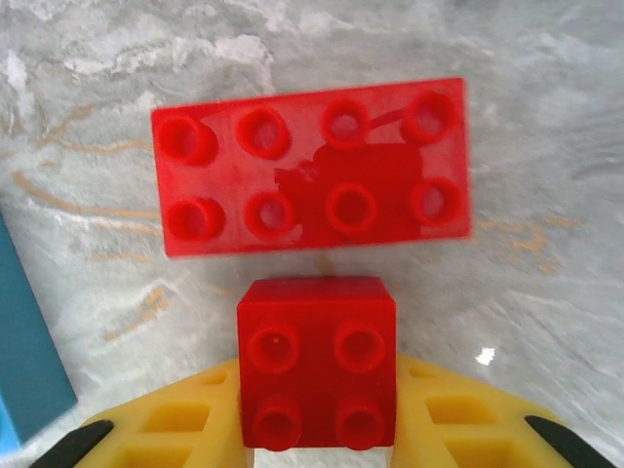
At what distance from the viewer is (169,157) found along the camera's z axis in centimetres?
7.7

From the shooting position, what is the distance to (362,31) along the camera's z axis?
0.299 ft

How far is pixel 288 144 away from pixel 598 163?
7.4 centimetres

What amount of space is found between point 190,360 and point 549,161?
0.104 m

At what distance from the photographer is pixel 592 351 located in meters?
0.094

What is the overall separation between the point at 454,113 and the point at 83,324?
0.350 ft

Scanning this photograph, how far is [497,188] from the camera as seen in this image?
0.092 meters

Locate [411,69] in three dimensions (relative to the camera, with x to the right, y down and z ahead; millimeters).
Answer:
(24, -40, 91)

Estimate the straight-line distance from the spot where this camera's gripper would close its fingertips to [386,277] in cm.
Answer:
3.0

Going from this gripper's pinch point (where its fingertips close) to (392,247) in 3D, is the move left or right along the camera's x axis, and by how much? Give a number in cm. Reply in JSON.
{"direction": "right", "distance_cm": 1.9}

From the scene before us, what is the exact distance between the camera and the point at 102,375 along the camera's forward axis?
0.105 m

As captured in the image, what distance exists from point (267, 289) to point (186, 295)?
28 mm

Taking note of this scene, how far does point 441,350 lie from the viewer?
0.317ft

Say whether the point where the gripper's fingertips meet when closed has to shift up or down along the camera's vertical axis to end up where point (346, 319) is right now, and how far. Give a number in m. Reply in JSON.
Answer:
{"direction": "up", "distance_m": 0.019}

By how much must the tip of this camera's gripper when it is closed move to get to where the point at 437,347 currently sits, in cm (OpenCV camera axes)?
(3.1, -0.7, 0.3)

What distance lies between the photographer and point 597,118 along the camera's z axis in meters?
0.089

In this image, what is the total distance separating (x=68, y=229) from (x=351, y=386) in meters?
0.084

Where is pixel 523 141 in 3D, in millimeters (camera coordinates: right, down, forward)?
(50, -22, 91)

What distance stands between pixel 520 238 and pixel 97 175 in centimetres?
10.9

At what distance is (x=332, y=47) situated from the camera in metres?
0.092

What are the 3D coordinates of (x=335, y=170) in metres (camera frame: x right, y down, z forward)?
(0.004, -0.013, 0.076)

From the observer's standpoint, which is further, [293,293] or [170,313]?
[170,313]

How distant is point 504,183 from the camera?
9.2 centimetres
